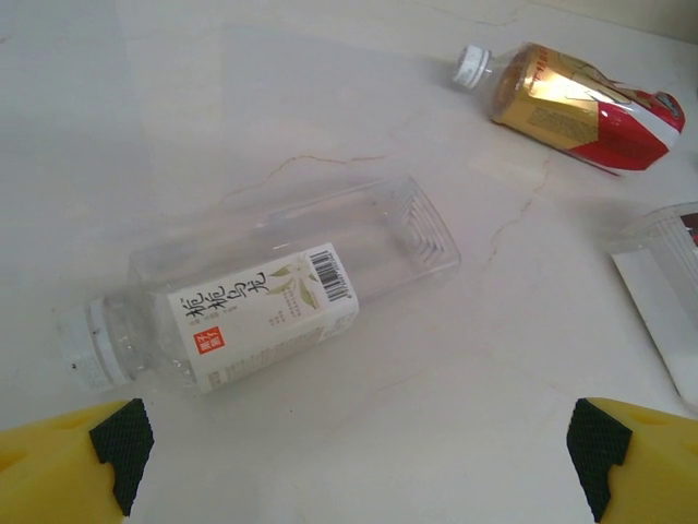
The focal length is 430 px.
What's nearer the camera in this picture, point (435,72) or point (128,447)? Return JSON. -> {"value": "point (128,447)"}
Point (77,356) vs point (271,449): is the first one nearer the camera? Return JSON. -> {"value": true}
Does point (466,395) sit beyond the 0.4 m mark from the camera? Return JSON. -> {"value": false}
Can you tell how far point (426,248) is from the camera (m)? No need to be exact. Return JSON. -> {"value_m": 0.29}
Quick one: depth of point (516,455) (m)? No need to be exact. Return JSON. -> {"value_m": 0.24}
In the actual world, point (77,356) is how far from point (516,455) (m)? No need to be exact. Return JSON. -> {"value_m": 0.23}
